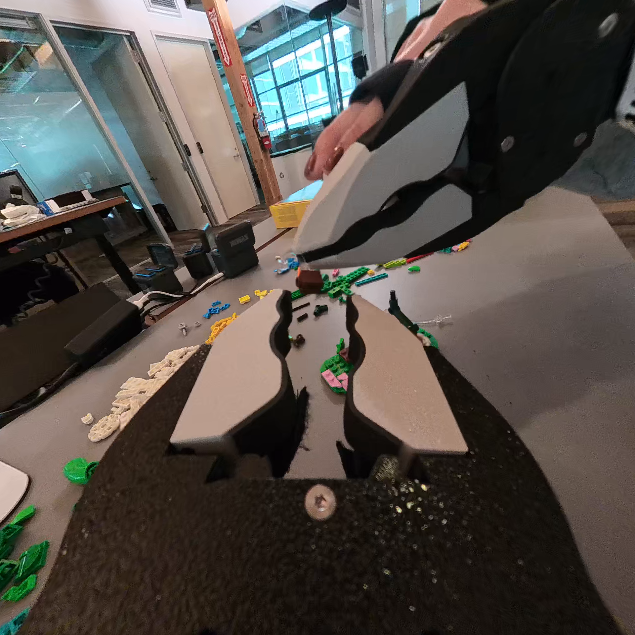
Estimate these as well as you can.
i need the depth for the green plates at pixel column 343, row 283
Measure in centimetres. Just the number.
Answer:
38
i need the depth for the point at column 34, row 519
Measure in centimetres. Just the number.
Answer:
20
i need the depth for the point at column 114, row 286
Measure in centimetres. Just the number.
Answer:
313
i need the depth for the point at column 387, row 124
Measure in centimetres. Just the number.
Answer:
10
i need the depth for the point at column 418, row 122
Measure in centimetres. Just the number.
Answer:
10
i need the depth for the point at column 223, row 115
Measure in centimetres. Just the number.
Answer:
447
distance from camera to the point at column 328, row 473 in centimetres? Just the number.
Answer:
18
From this vantage point, how far off is the point at column 133, row 33 in centimetres? Just the number.
Answer:
325
